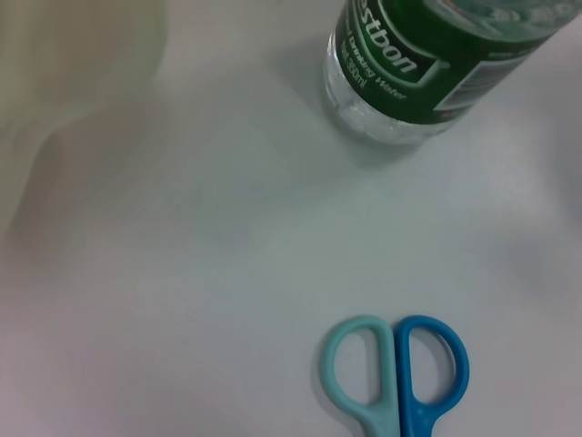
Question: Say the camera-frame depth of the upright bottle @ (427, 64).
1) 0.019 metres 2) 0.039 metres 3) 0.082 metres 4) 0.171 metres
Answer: 4

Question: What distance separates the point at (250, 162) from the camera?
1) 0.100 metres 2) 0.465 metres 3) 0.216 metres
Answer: 3

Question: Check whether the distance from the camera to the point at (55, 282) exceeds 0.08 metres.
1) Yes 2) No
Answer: 1

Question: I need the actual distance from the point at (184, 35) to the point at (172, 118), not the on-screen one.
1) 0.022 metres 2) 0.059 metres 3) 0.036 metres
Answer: 3

